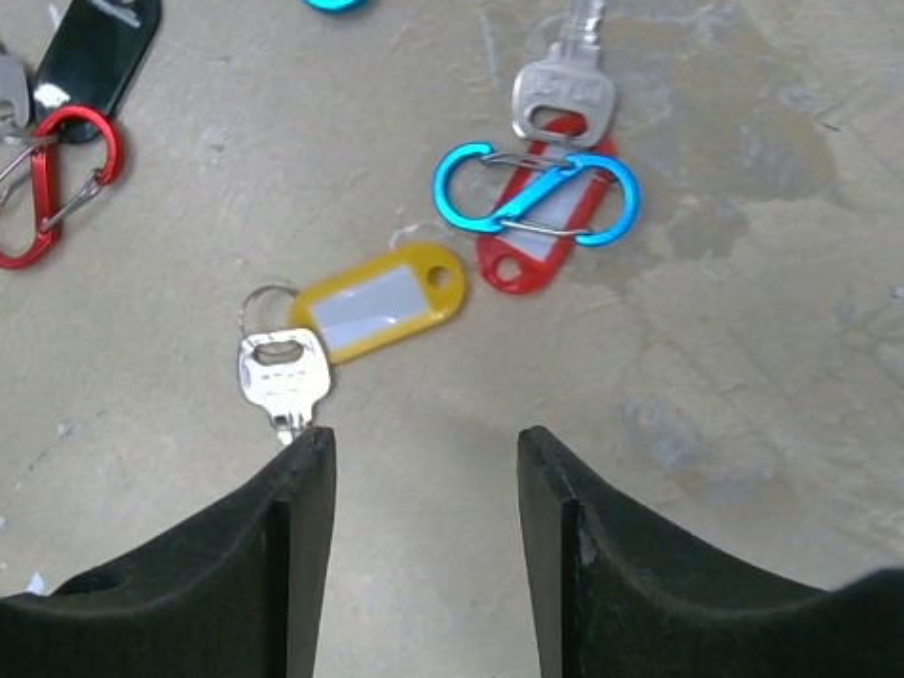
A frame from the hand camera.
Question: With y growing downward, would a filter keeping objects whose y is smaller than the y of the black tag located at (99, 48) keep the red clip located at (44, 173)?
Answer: No

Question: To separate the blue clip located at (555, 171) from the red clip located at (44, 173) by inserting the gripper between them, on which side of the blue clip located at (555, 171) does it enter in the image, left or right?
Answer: Left

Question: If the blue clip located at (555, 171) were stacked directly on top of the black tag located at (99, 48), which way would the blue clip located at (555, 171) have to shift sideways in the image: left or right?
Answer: Left

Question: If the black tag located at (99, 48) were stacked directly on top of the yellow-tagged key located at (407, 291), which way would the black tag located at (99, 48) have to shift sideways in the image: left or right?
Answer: Right

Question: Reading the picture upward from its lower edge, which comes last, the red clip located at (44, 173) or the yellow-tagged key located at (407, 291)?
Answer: The red clip

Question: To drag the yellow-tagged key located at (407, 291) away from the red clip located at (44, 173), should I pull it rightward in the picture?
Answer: Yes

